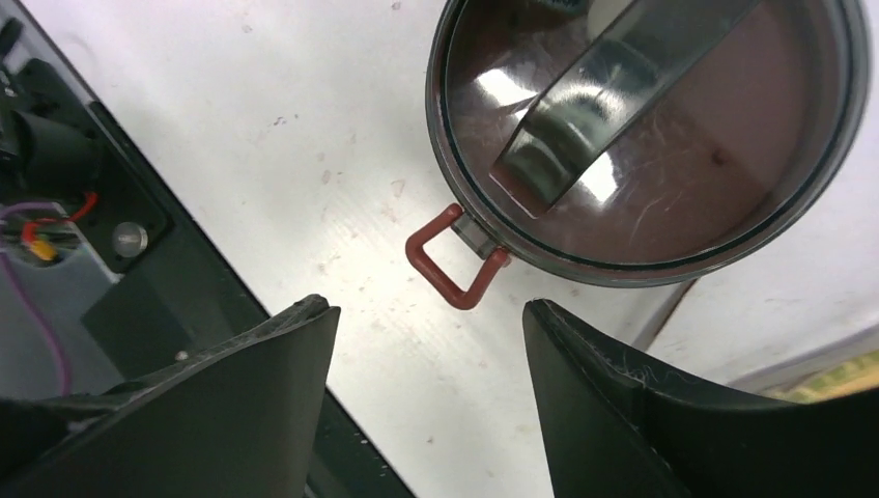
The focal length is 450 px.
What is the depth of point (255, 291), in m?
0.367
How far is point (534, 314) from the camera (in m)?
0.133
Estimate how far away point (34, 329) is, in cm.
39.7
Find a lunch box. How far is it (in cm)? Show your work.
Pixel: (643, 135)
Endpoints: (435, 155), (846, 155)
Size in the image = 846 - 435 = 411 px
Real size ~ 13.1 cm
Distance from the camera = focal length * real size / size in the image = 450 * 13.1 / 411 = 14.3 cm
